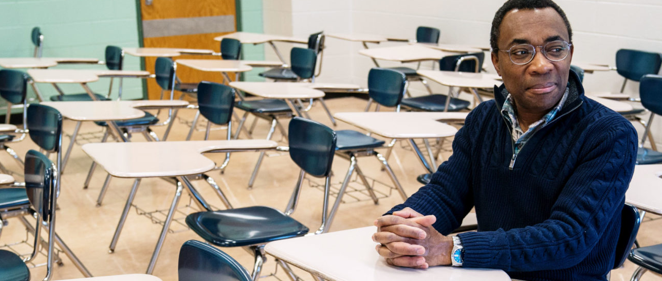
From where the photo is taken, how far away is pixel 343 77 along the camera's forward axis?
7656 mm

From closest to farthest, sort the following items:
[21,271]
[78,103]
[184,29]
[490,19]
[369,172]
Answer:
[21,271] → [78,103] → [369,172] → [490,19] → [184,29]

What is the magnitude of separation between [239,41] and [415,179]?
2.25 m

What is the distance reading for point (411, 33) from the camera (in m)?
6.83

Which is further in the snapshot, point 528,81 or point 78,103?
point 78,103

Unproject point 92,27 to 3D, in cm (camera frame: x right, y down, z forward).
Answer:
(-223, -106, 667)

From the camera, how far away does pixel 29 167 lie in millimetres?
2462

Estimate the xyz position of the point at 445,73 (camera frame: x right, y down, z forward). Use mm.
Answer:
(748, -437, 4501)

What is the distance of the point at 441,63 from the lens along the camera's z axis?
492 centimetres

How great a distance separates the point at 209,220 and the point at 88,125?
13.2 ft

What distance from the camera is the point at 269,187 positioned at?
437 cm

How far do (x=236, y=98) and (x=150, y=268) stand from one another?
2.95 meters

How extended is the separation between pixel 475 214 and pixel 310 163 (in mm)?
1063

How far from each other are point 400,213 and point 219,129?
14.5 ft

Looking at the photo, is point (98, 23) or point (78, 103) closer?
point (78, 103)

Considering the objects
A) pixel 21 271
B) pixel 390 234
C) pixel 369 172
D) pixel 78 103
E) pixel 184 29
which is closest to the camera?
pixel 390 234

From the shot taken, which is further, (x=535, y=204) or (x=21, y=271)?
(x=21, y=271)

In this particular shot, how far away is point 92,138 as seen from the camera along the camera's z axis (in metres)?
5.54

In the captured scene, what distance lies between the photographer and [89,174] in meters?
4.34

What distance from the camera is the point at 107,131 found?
427 centimetres

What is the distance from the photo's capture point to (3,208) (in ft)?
8.77

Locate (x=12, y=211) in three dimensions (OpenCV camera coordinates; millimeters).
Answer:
(-1199, 266, 2708)

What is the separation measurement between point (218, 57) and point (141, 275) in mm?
6126
